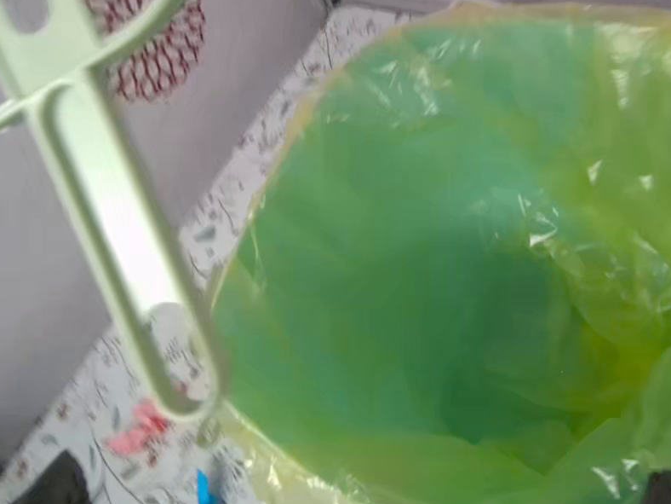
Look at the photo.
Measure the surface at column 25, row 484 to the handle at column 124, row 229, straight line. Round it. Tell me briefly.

The distance is about 25 inches.

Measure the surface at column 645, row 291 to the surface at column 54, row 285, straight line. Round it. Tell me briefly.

The distance is about 25 inches.

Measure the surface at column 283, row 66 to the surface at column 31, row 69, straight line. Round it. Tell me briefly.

The distance is about 29 inches.

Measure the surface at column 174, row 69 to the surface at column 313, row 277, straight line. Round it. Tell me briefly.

The distance is about 20 inches.

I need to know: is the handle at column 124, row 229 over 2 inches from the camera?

Yes

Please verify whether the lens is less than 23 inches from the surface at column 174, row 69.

No

